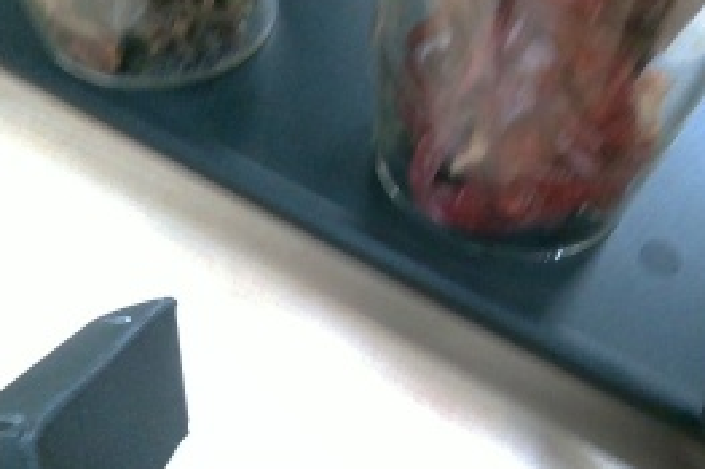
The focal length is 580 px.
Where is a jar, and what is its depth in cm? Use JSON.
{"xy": [146, 22], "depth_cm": 13.8}
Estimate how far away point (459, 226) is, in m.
0.130
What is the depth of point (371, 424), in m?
0.120
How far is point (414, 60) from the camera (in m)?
0.105
